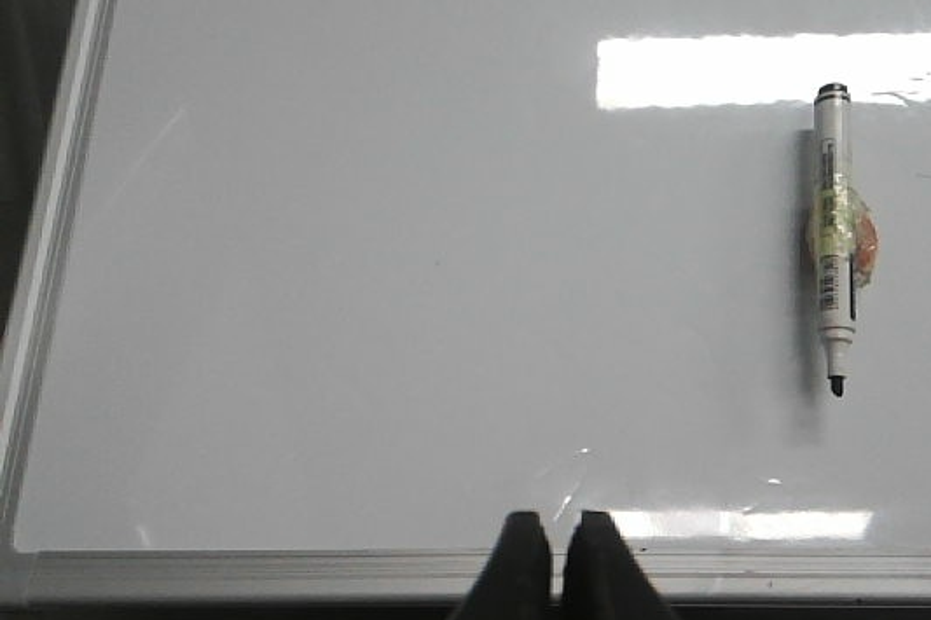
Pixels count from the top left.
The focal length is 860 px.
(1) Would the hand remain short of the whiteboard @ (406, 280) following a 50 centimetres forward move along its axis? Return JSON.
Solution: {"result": false}
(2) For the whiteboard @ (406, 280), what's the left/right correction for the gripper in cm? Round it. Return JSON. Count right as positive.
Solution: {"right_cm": -6}
